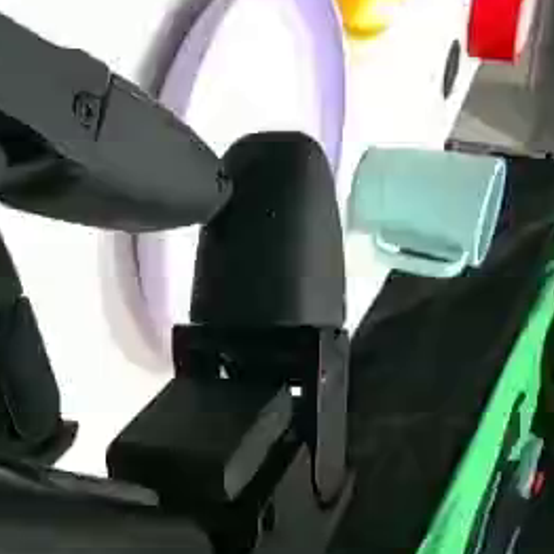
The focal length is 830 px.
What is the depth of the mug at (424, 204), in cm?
59.1
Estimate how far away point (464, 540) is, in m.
1.016
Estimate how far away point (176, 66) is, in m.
0.302
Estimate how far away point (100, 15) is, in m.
0.283
